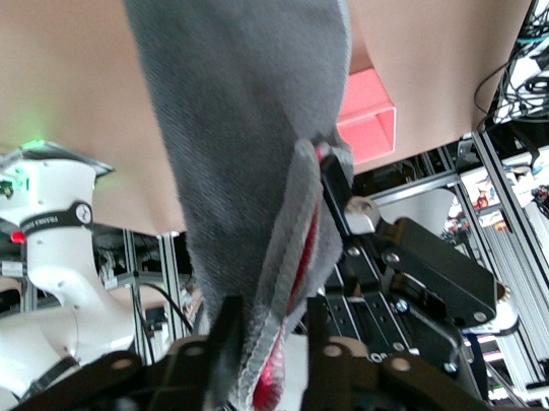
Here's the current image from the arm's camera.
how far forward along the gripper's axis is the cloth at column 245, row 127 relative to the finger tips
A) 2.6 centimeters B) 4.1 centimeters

A

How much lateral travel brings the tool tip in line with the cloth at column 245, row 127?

left 1.5 centimeters

